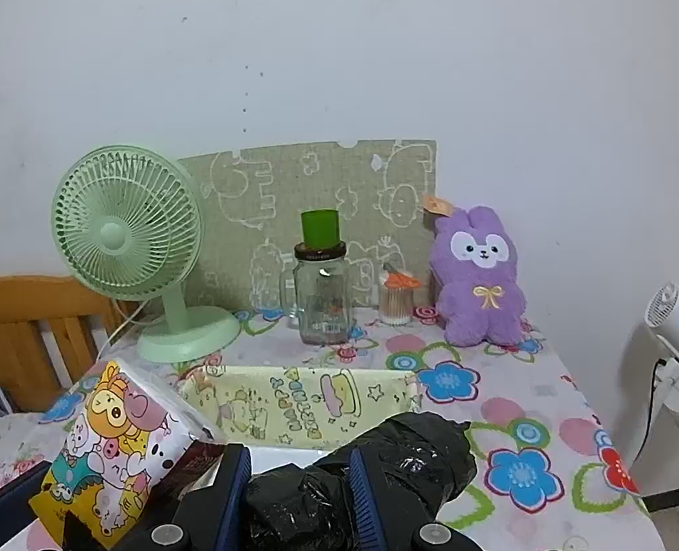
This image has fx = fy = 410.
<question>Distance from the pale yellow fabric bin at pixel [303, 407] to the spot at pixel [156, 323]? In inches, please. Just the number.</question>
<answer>16.2</answer>
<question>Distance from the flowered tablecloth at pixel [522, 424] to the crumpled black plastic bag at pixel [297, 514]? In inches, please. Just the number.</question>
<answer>15.0</answer>
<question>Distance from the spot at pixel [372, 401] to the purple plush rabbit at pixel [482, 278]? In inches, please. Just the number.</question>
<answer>12.0</answer>
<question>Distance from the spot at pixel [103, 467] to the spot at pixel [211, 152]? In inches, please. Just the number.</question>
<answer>24.2</answer>
